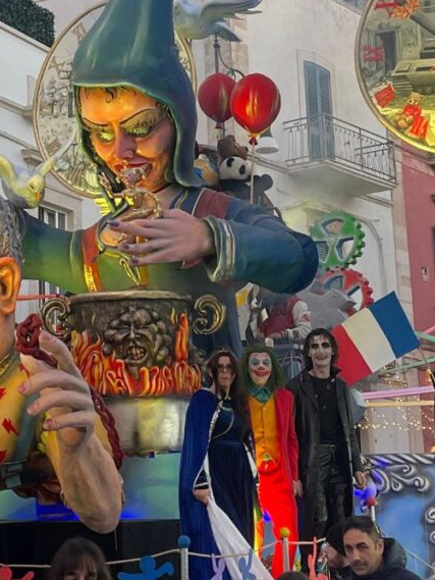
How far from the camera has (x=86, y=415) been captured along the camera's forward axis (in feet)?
17.9

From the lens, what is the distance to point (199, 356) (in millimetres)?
7290

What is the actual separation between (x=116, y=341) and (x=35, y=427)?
100cm

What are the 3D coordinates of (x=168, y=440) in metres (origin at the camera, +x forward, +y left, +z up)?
(6.95, 0.26, -0.79)

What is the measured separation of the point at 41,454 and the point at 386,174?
18.3 metres

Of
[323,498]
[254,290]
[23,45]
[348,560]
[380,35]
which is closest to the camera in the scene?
[348,560]

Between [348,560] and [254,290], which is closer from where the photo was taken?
[348,560]

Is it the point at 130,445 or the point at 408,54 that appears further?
the point at 408,54

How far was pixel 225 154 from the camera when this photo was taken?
375 inches

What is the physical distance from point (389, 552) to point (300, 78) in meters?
18.1

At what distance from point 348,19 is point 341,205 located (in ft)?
11.7

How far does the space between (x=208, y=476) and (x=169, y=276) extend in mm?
1303

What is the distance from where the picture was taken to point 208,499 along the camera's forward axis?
6.64 meters

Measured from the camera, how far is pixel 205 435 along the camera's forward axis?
6759 mm

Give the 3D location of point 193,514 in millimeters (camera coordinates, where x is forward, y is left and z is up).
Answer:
(6662, 124, -1125)

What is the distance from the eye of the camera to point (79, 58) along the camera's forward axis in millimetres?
7627

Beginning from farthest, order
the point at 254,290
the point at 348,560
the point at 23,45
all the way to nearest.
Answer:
the point at 23,45, the point at 254,290, the point at 348,560

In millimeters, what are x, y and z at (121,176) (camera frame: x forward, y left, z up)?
(7580, 552, 652)

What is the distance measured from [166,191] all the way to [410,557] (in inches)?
142

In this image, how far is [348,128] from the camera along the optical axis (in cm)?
2393

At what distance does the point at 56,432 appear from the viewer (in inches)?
227

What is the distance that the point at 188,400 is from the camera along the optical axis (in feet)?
23.1

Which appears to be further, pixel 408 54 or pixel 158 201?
pixel 408 54
